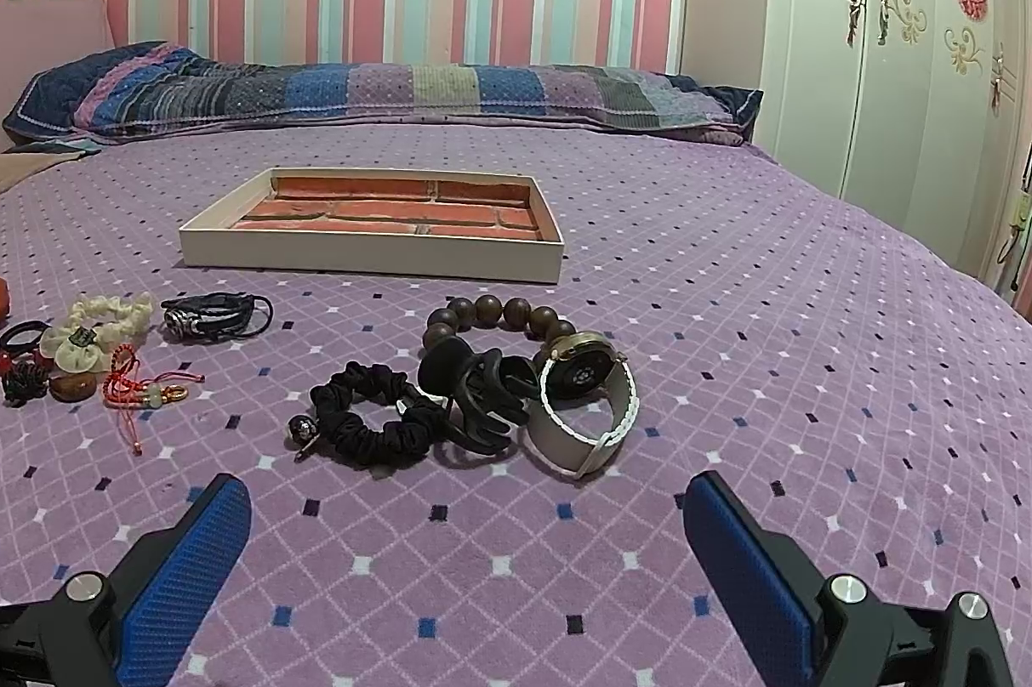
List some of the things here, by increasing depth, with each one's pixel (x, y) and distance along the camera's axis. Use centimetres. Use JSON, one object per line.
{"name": "black scrunchie", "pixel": [407, 440], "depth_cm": 22.9}
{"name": "red string bracelet", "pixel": [125, 394], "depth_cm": 24.8}
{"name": "white wristwatch", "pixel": [574, 366], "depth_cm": 26.8}
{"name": "cream scrunchie", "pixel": [85, 341], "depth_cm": 27.6}
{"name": "black leather bracelet", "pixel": [215, 316], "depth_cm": 31.1}
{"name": "brown bead bracelet", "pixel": [542, 324], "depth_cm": 33.6}
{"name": "white rectangular tray", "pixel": [208, 239], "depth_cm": 41.2}
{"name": "blue patterned blanket", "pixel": [152, 89], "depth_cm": 121.7}

